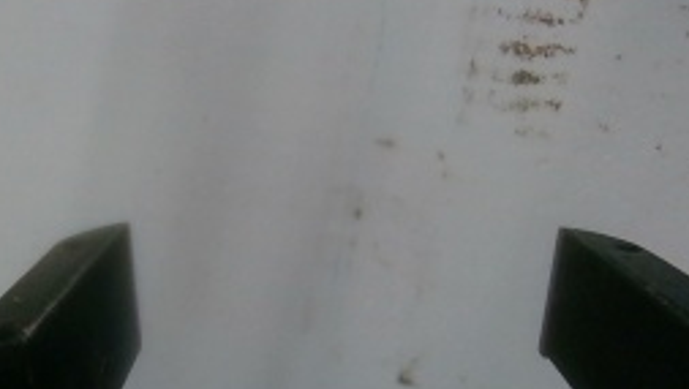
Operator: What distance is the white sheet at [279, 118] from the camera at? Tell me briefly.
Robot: It's 0.256 meters away.
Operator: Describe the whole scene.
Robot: A pale, whitish-grey surface fills most of the view, with faint shadowy streaks running along it. Brownish specks and smudges are scattered over it, including a stack of short, dirty-looking marks near the top right. Two dark gripper fingers show at the lower left and lower right.
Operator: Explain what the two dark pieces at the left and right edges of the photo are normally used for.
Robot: They look like gripper fingers, which are normally used for grasping and holding objects.
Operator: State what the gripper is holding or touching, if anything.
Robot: The gripper doesn't appear to be holding anything between its fingers.
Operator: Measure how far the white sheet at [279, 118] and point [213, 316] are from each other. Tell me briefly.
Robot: Just about 0.093 meters.
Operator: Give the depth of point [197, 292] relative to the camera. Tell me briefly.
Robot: It's 0.260 meters away.
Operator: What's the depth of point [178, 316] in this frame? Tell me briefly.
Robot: Depth: 0.261 meters.
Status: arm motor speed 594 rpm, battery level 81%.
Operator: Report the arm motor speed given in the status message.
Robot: 594 rpm
